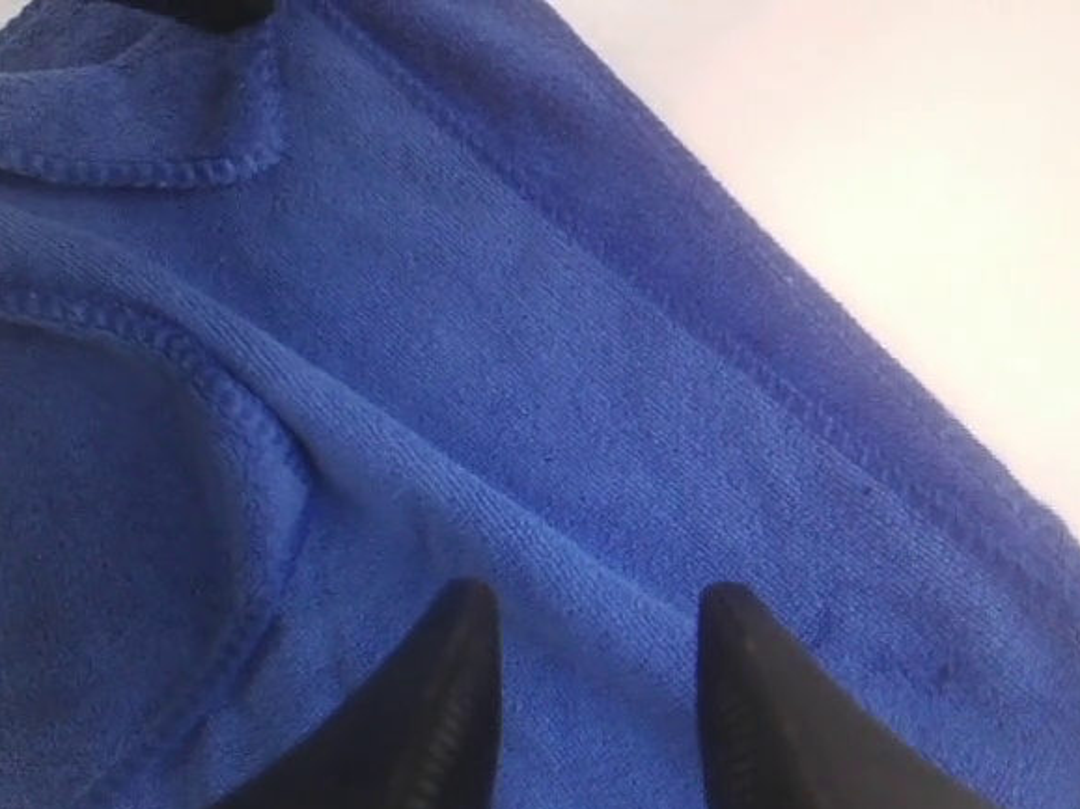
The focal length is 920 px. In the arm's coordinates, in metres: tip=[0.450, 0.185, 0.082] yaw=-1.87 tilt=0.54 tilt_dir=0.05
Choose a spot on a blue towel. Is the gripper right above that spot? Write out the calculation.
Blue towel: pixel (379, 312)
Spot straight below the gripper: (648, 633)
Error right in the image ≈ -0.061 m
Error up in the image ≈ 0.066 m
Image right, in the arm's axes = (cos(yaw), sin(yaw)) = (cos(-1.87), sin(-1.87)) = (-0.295, -0.956)
Image up, in the arm's axes = (-sin(yaw), cos(yaw)) = (0.956, -0.295)
Move = error right × image right + error up × image up = -0.061 × (-0.295, -0.956) + 0.066 × (0.956, -0.295) = (0.081, 0.039) m
New position = tip + move = (0.450, 0.185) + (0.081, 0.039) = (0.531, 0.224) m
Distance to move = √(0.081² + 0.039²) = 0.090 m
Lined up (within 0.02 m)? 0.090 ≥ 0.02, so no
